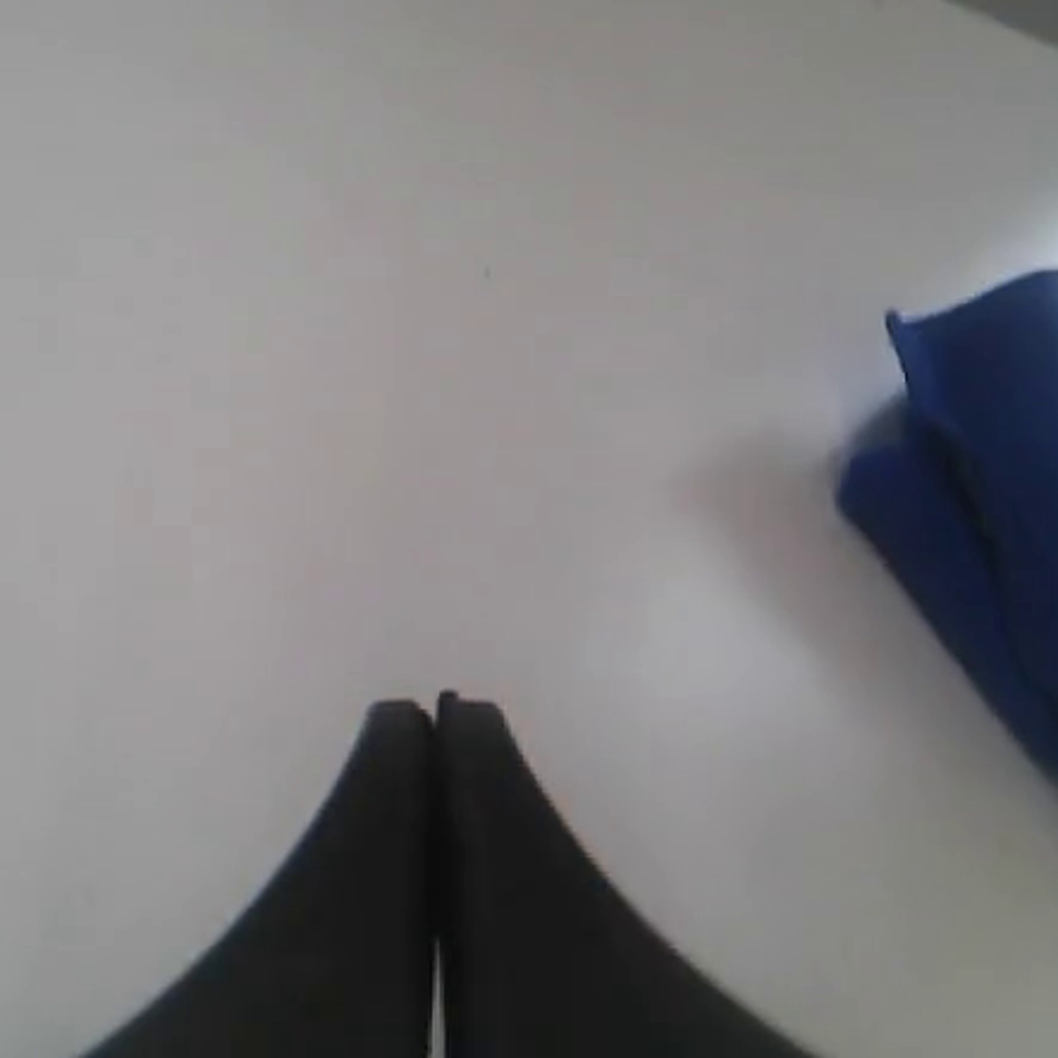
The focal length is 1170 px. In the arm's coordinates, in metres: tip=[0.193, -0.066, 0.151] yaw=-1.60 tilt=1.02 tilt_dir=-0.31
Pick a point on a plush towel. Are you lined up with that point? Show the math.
Plush towel: at (1028, 524)
Where the gripper would land, going straight down: (105, 1026)
Error right in the picture ≈ 0.259 m
Error up in the picture ≈ 0.158 m
Picture right, in the arm's axes = (cos(yaw), sin(yaw)) = (cos(-1.60), sin(-1.60)) = (-0.029, -1.000)
Picture up, in the arm's axes = (-sin(yaw), cos(yaw)) = (1.000, -0.029)
Move = error right × picture right + error up × picture up = 0.259 × (-0.029, -1.000) + 0.158 × (1.000, -0.029) = (0.150, -0.264) m
Target = tip + move = (0.193, -0.066) + (0.150, -0.264) = (0.343, -0.330) m
Length of the move = √(0.150² + (-0.264)²) = 0.304 m
Lined up (within 0.02 m)? 0.304 ≥ 0.02, so no
